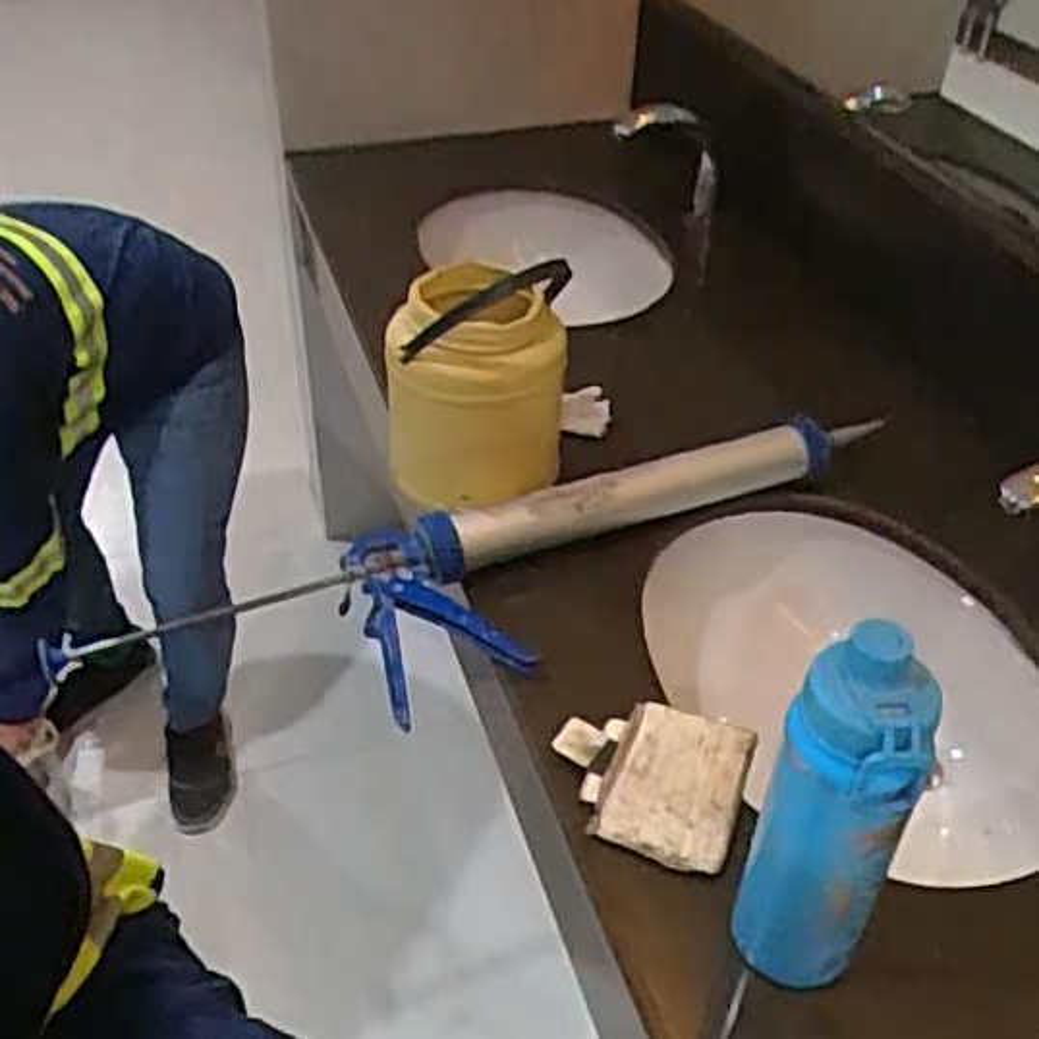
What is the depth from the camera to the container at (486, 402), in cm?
96.5
